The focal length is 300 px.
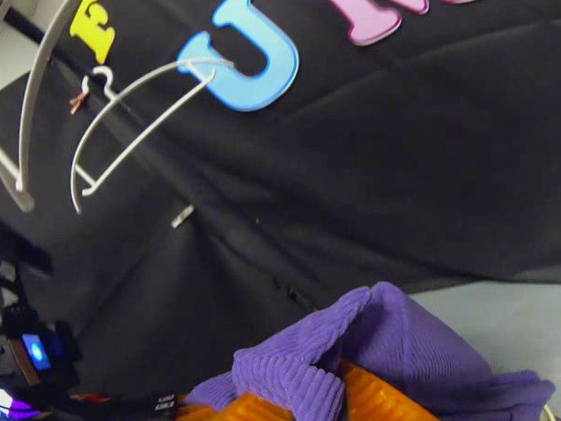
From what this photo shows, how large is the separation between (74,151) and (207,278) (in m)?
0.772

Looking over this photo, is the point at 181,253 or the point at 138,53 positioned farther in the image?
the point at 181,253

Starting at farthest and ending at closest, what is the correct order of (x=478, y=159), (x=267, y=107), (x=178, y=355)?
(x=178, y=355) → (x=267, y=107) → (x=478, y=159)

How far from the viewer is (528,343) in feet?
1.595

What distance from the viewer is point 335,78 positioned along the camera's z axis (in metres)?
0.526

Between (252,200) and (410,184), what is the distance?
51.0cm

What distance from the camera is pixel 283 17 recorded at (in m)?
0.467

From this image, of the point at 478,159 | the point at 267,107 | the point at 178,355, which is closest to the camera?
the point at 478,159

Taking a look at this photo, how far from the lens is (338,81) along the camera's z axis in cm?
52.9

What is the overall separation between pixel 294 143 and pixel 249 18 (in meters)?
0.359

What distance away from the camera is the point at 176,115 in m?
0.806

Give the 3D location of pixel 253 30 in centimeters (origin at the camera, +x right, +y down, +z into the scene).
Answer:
(-6.9, -42.6, 51.3)

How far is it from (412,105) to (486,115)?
0.145 m

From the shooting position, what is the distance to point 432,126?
0.501 m

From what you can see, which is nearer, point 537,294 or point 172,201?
point 537,294

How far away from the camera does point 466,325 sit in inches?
26.84

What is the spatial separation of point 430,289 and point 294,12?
3.171 ft

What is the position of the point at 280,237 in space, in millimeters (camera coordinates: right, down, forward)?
(-1, 106, 1027)

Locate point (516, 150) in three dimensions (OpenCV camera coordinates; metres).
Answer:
(0.450, -0.144, 0.430)

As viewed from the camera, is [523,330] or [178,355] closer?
[523,330]

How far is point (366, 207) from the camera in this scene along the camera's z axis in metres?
0.739

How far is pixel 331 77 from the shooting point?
1.739 ft

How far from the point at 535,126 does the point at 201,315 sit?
120.1cm
